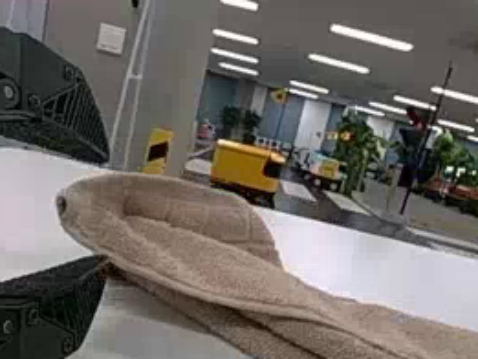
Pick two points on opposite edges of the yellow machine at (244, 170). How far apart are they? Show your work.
Real size ≈ 69.3 cm
Endpoints: (213, 163), (279, 179)
Apparent size = √((279 - 213)² + (179 - 163)²) = 68 px
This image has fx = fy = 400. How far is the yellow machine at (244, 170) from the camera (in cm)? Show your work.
Depth = focal length × real size / apparent size = 400 × 69.3 / 68 = 407.6 cm
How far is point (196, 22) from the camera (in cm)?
206.9
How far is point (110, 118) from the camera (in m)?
2.00
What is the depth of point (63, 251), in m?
0.31
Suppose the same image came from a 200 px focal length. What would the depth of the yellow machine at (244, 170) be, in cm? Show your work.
Depth = focal length × real size / apparent size = 200 × 69.3 / 68 = 203.8 cm
